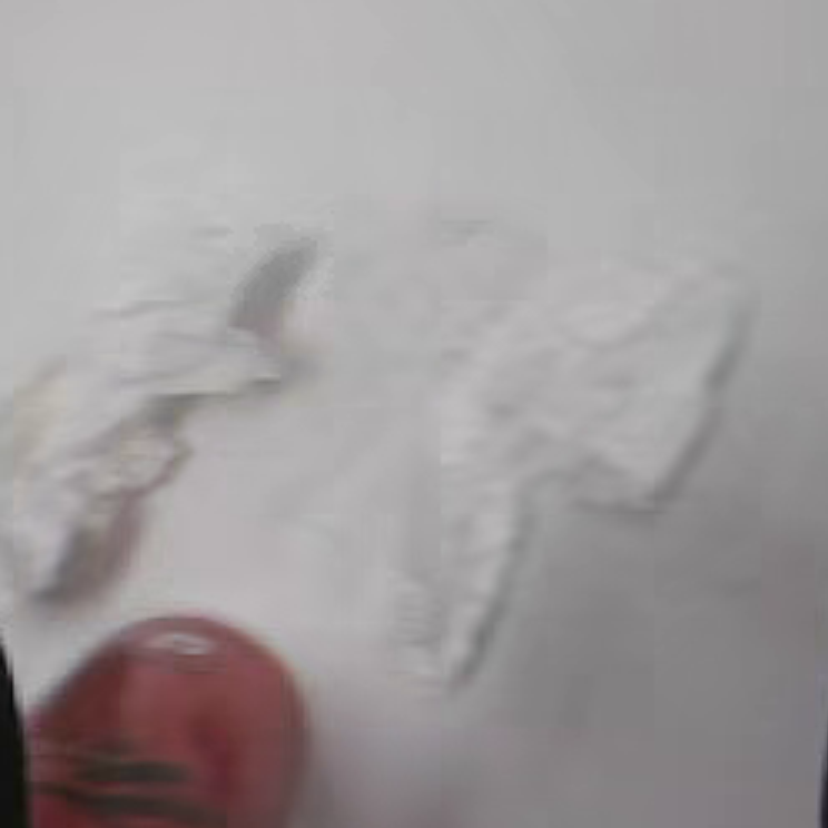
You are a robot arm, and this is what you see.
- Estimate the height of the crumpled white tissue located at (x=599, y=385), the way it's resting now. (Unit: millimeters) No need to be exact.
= 34
